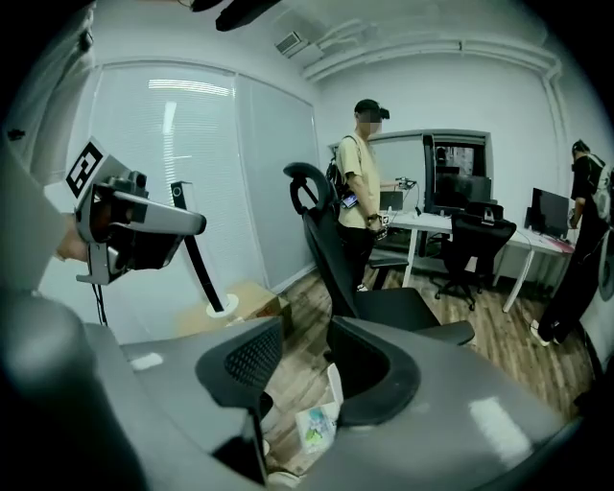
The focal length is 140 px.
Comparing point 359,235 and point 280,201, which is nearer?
point 359,235

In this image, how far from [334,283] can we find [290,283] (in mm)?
1524

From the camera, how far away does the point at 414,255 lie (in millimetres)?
1971

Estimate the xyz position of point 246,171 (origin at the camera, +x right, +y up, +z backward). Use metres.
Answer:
(-0.546, 0.681, -1.161)

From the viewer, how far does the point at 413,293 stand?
770mm

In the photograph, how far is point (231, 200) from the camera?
3.665 feet

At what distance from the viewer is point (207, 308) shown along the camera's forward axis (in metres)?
0.89

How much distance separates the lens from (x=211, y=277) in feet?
2.61

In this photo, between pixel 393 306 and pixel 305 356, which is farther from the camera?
pixel 305 356

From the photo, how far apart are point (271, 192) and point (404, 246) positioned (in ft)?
7.68

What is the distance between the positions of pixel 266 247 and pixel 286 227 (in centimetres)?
34.4

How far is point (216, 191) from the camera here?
3.287 feet

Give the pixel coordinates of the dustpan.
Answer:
[318, 422]

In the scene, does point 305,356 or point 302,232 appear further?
point 302,232

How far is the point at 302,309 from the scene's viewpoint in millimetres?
1391

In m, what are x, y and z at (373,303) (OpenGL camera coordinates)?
(0.385, -0.327, -0.764)

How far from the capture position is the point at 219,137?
0.91 metres

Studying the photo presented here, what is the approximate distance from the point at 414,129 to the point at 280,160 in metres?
1.70

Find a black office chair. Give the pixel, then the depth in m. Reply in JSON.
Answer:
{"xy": [393, 309], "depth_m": 0.694}
